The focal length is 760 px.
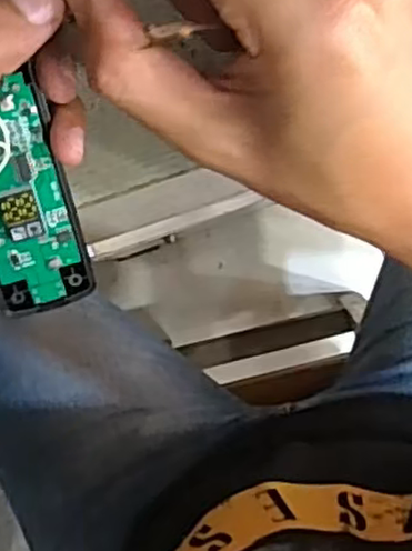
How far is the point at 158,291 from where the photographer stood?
1181mm

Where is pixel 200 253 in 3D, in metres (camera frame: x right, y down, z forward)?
(-0.009, -0.035, 1.170)

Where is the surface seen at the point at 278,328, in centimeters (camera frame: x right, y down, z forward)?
(9.4, 6.7, 102.9)

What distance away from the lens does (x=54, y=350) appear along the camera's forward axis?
625mm

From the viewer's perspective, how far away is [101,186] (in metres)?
0.286

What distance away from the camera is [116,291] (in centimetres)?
116.6

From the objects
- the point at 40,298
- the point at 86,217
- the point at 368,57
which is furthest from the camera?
the point at 86,217

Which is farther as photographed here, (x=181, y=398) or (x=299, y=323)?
(x=299, y=323)

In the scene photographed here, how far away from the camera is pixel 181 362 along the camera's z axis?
0.664 m

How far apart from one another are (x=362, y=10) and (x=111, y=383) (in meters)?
0.484

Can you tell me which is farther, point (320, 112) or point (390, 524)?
point (390, 524)

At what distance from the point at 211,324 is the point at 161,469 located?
567 millimetres

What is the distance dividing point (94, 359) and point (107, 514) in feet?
0.389

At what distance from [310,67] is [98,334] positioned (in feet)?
1.589

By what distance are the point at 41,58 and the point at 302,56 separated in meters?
0.091

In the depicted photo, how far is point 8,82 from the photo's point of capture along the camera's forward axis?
236 mm

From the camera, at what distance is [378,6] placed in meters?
0.182

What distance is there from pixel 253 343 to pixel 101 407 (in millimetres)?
445

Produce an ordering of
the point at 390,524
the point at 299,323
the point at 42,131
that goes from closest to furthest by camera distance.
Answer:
the point at 42,131 → the point at 390,524 → the point at 299,323

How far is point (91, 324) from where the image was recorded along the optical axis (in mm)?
643

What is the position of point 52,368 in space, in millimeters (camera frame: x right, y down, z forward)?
(-124, 73, 621)

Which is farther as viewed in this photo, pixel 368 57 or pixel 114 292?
pixel 114 292

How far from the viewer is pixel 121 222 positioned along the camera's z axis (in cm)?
55.3
